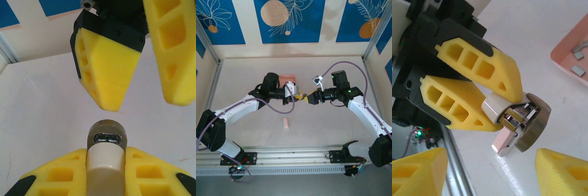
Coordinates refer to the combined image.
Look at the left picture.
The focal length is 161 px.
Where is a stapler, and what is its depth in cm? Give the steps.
Pixel: (105, 167)
Edge pixels: (86, 157), (125, 159)
Apparent span = √((125 - 86)² + (159 - 157)²) = 39 px
Real span ≈ 1.9 cm
Distance = focal length × real span / apparent span = 161 × 1.9 / 39 = 7.8 cm
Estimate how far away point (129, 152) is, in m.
0.083
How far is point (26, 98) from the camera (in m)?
0.495
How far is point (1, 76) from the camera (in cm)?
62.1
